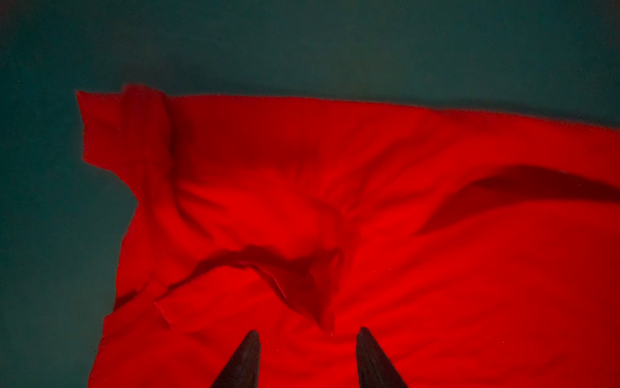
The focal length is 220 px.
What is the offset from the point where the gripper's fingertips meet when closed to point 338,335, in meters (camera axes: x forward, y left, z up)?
(0.116, -0.030, -0.072)

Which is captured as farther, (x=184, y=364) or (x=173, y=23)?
(x=184, y=364)

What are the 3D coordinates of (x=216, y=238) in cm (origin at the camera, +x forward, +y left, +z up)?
(19.2, 8.0, -3.2)

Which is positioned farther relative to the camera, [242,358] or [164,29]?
[164,29]

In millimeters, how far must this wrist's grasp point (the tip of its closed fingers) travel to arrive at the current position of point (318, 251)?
102

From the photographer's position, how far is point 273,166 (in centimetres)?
18.4

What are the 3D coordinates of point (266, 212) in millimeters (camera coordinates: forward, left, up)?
(190, 36, -11)

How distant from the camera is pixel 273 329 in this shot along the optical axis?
0.208m

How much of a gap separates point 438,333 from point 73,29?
0.397 metres

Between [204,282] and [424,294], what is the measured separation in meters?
0.202

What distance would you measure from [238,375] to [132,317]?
0.205 m

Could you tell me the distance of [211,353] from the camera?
0.210 meters

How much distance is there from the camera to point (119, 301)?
7.92 inches

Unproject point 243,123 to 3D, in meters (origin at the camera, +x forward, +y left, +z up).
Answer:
(0.179, 0.053, 0.059)

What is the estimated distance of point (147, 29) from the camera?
0.557ft

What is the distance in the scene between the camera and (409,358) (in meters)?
0.215

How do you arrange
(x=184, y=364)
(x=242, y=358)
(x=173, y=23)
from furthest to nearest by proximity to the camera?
(x=184, y=364) → (x=173, y=23) → (x=242, y=358)

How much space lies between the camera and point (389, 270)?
0.200 m

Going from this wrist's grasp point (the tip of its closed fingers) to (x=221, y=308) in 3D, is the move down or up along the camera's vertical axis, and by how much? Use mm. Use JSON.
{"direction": "down", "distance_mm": 43}

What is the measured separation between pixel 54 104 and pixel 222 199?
0.499 feet

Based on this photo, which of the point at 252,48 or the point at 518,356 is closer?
the point at 252,48

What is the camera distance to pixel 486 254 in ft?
0.653

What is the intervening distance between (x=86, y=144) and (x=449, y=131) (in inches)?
11.43

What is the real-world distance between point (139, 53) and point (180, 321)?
0.216 m

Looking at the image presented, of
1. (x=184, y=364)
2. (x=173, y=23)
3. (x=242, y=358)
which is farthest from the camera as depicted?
(x=184, y=364)

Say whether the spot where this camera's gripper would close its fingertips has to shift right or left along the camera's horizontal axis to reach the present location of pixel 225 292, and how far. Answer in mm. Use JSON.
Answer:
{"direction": "left", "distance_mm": 74}

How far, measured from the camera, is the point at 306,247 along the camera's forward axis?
0.195 meters
